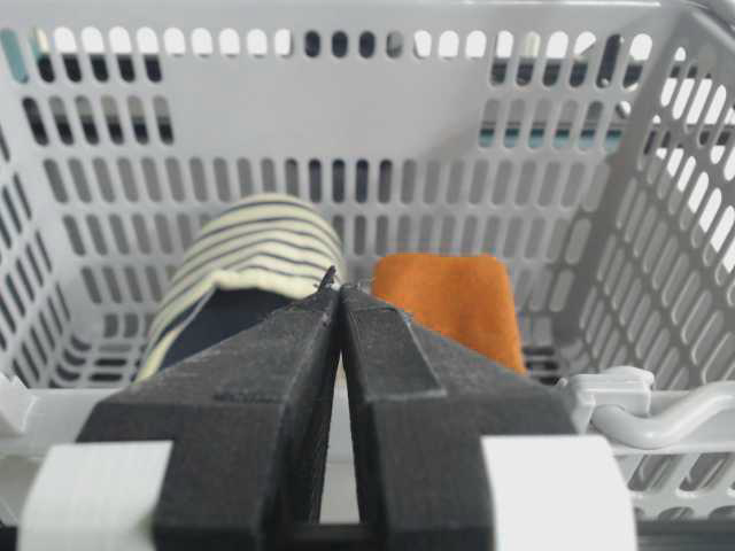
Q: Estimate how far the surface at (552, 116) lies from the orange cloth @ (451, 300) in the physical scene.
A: 14.5cm
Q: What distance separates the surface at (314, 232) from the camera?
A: 45.9cm
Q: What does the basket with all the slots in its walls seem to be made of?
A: Molded plastic
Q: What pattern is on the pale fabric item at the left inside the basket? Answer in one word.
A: Stripes
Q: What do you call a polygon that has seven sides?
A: A heptagon
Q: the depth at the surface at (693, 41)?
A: 40.6cm
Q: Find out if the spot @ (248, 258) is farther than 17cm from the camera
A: yes
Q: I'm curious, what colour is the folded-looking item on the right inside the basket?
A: The item on the right is orange.
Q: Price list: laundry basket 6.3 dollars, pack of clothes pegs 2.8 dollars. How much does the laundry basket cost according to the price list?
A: 6.3 dollars
